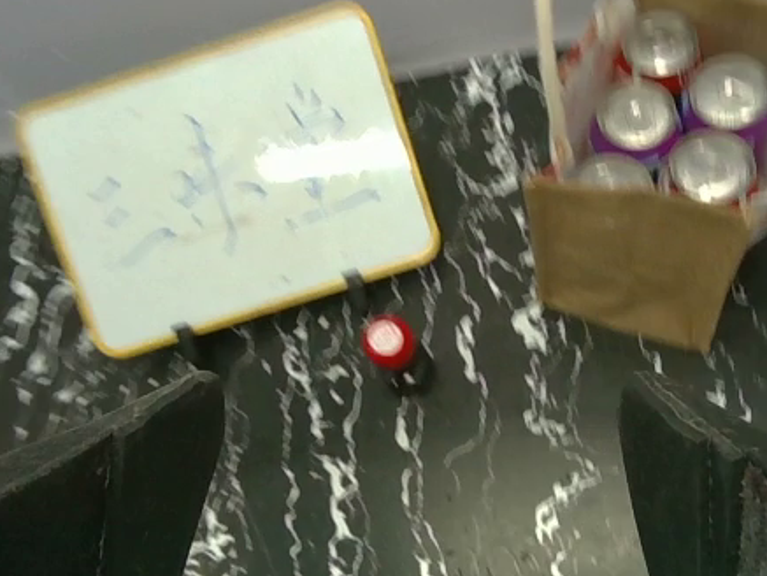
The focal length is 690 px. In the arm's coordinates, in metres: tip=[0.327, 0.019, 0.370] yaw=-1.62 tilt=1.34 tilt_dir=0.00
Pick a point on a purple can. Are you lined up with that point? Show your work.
Purple can: pixel (729, 97)
Going straight down, the gripper lands at: (544, 561)
Gap right in the image ~ 0.153 m
Gap up in the image ~ 0.277 m
Image right, in the arm's axes = (cos(yaw), sin(yaw)) = (cos(-1.62), sin(-1.62)) = (-0.049, -0.999)
Image up, in the arm's axes = (-sin(yaw), cos(yaw)) = (0.999, -0.049)
Move = gap right * image right + gap up * image up = 0.153 * (-0.049, -0.999) + 0.277 * (0.999, -0.049) = (0.269, -0.166) m
Goal = tip + move = (0.327, 0.019) + (0.269, -0.166) = (0.596, -0.147) m
Distance to move = sqrt(0.269**2 + (-0.166)**2) = 0.316 m
Lined up (within 0.02 m)? 0.316 >= 0.02, so no
